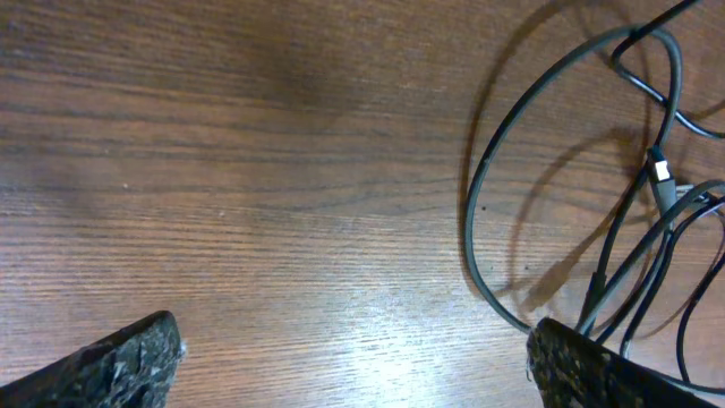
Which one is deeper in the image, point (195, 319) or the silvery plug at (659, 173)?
It's the silvery plug at (659, 173).

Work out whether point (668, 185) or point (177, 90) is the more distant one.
Point (668, 185).

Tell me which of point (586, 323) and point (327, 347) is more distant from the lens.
I'd go with point (586, 323).

